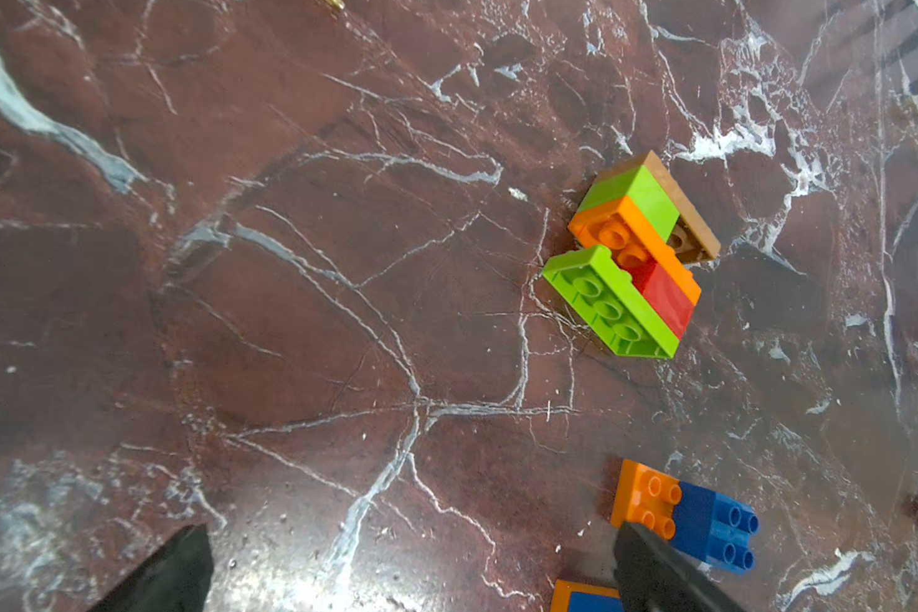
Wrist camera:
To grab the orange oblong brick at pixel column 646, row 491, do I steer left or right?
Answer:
Right.
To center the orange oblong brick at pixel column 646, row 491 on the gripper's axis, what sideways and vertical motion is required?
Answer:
Right: 0.118 m and down: 0.083 m.
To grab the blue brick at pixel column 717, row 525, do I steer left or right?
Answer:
Right.
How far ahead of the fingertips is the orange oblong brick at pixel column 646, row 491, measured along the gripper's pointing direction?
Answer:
0.084 m.
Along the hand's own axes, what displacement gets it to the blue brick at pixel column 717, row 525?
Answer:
Right: 0.151 m, down: 0.095 m and forward: 0.075 m.
